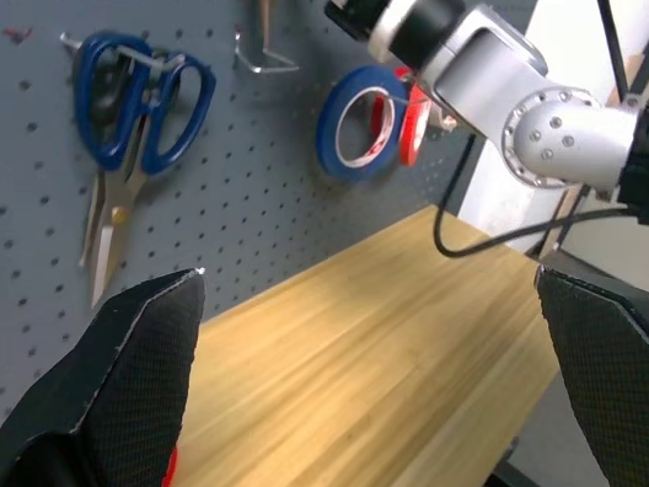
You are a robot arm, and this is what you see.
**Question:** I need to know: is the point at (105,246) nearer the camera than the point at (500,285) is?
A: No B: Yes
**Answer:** B

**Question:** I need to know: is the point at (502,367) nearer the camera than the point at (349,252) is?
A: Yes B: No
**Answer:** A

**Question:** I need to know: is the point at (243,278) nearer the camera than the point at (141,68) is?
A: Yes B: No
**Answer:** B

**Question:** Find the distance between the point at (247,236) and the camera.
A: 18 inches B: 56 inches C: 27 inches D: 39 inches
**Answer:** A

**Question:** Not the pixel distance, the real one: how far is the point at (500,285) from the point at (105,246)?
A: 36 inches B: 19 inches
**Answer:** B

